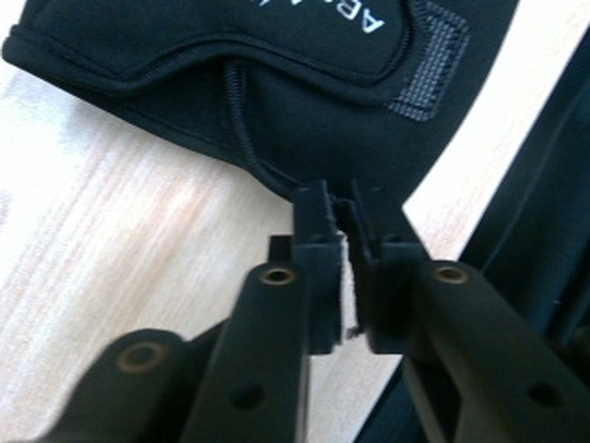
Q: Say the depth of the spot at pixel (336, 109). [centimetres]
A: 9.2 cm
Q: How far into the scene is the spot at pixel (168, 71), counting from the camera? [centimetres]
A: 7.9 cm
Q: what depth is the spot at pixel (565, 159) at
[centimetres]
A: 15.4 cm
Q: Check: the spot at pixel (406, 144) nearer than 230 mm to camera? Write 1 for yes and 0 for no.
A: 1
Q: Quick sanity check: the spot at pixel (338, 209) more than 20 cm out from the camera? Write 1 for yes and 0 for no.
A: 0
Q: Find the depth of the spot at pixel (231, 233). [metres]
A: 0.118 m
